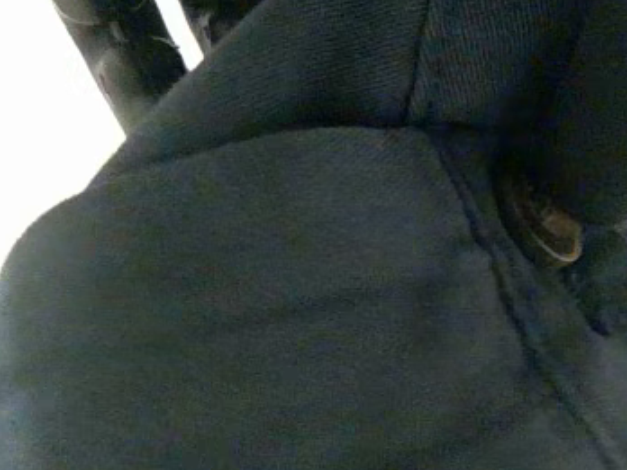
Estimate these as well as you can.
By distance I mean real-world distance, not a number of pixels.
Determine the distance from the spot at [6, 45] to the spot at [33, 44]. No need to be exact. Approximately 19 mm
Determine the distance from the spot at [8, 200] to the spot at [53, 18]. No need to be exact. Approximately 153 mm
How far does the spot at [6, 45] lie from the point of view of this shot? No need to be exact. Approximately 595 mm
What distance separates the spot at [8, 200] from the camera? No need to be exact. Approximately 575 mm
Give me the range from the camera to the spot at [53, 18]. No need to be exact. Approximately 604 mm
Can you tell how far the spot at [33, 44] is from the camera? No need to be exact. Approximately 598 mm
